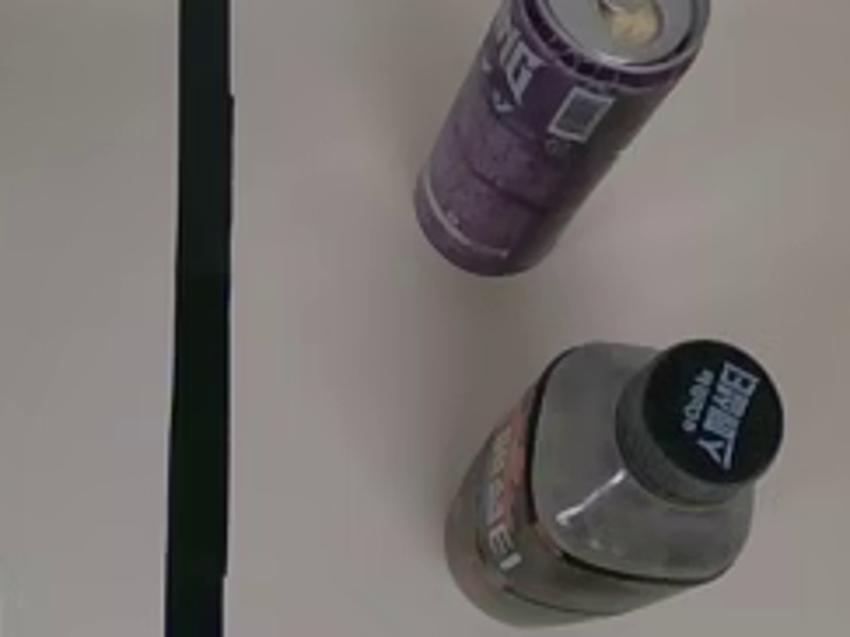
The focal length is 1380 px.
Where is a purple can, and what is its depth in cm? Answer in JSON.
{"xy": [606, 8], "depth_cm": 38.9}
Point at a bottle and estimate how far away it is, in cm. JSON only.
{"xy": [606, 498], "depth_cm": 36.1}
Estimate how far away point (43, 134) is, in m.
0.48
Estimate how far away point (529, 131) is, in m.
0.42
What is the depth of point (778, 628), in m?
0.51
